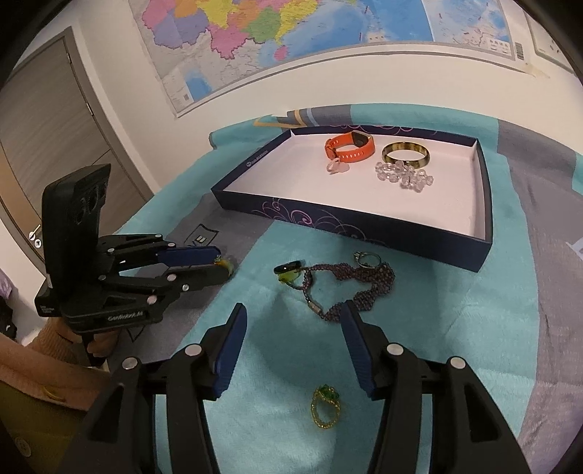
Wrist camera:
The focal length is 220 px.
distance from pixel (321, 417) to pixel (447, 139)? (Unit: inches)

12.4

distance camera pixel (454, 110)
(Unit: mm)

222

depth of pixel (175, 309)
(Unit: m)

0.191

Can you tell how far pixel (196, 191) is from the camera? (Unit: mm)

370

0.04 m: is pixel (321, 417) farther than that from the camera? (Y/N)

Y

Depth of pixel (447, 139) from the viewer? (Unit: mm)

205

